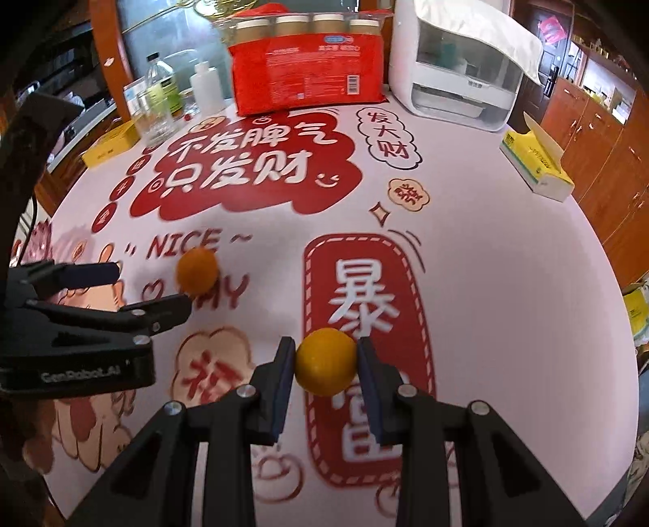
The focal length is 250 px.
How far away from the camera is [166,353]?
0.17 m

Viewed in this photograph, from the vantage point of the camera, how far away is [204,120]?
1.287 feet

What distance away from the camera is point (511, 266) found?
0.21 meters

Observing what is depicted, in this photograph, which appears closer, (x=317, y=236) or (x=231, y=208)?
(x=317, y=236)

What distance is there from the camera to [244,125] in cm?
35.5

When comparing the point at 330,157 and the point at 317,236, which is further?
the point at 330,157

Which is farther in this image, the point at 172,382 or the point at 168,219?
the point at 168,219

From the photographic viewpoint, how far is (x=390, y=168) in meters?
0.28

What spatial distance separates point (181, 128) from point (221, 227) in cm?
35.9

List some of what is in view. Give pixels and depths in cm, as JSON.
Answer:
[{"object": "red packet", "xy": [308, 69], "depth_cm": 31.1}, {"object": "printed tablecloth", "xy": [507, 260], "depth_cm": 21.1}]

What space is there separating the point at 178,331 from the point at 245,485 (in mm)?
174

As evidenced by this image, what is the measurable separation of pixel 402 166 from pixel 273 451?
32.6 centimetres

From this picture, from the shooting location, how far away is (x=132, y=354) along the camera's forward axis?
0.231 feet

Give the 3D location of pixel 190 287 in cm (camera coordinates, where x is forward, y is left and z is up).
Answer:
(17.5, 10.6, -0.6)

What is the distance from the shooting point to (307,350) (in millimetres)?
108

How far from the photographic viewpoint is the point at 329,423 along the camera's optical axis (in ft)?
0.48

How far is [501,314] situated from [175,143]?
55.0 centimetres

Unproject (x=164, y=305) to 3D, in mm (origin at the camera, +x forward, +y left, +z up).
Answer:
(114, 87, -14)
